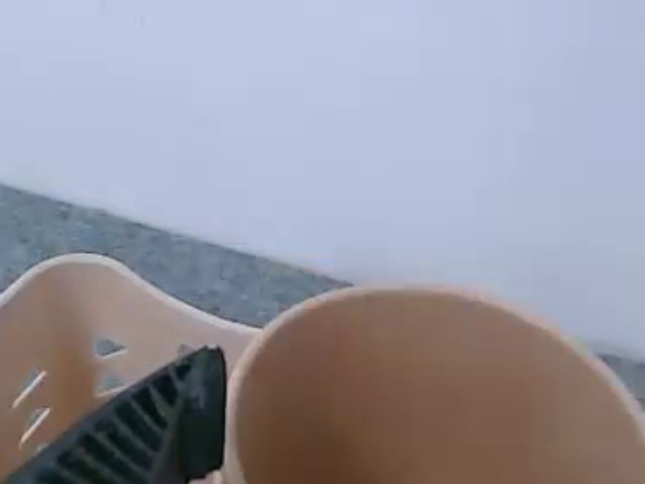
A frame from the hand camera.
Query: Quick check: how far is point (52, 243) from point (128, 178)? (in millimeters) Leave out the unit.
Result: 55
Query: Camera-to-point (555, 305) range? (in millimeters) Leave out the unit.
Result: 425
Query: What's the z-distance of point (204, 91) from the camera? (in millimeters) Leave out the unit.
Result: 391
Query: Determine the distance from point (69, 11) to point (248, 160). (in millimeters) Leave out the unit.
Result: 114
Query: Give the depth of point (52, 243) relative to the camera. (in millimeters) Leave out the unit.
Result: 422
Query: what depth is point (128, 178) at
(in millimeters) Leave out the unit.
Result: 439
Query: What's the length of the vector from point (445, 133) to point (555, 305)? (in millimeters) Leave out the unit.
Result: 115
